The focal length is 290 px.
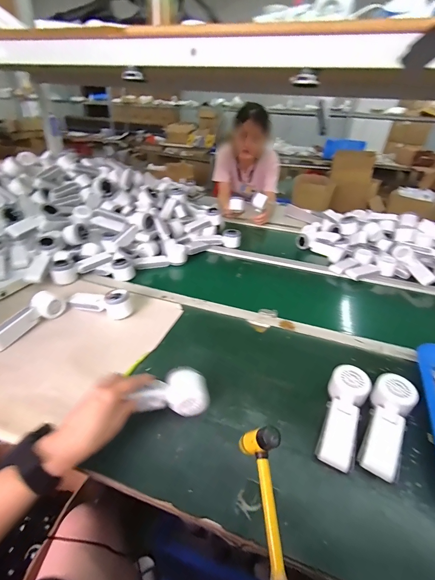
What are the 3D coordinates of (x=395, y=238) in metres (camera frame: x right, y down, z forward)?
(0.672, -0.195, 1.083)

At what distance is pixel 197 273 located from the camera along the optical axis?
3.240ft

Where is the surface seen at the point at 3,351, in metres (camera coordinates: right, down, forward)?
(-0.438, 0.126, 0.590)

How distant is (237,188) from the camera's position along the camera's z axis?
171.9 centimetres

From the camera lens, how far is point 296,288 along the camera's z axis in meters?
1.010

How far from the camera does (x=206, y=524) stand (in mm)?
361

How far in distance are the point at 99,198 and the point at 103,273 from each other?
0.351 meters

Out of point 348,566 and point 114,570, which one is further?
point 114,570

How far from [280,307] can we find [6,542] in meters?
1.020

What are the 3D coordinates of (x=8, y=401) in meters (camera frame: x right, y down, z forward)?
(-0.392, 0.209, 0.541)

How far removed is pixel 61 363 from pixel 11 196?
0.721 metres

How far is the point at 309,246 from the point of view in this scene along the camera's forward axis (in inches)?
43.44

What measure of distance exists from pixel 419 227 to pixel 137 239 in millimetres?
1038

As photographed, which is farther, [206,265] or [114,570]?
[206,265]

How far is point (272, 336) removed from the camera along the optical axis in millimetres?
660

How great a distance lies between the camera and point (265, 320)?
0.709 metres

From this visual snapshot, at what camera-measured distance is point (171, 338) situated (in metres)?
0.634

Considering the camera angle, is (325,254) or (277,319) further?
(325,254)

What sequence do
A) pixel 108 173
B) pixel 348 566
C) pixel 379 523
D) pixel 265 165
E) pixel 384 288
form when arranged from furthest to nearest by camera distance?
pixel 265 165 → pixel 108 173 → pixel 384 288 → pixel 379 523 → pixel 348 566

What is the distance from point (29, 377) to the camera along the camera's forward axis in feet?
1.965

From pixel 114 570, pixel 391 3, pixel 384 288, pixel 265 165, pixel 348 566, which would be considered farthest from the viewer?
pixel 265 165

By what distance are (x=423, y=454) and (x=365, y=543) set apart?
17.6cm

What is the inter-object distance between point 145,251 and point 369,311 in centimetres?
95.5
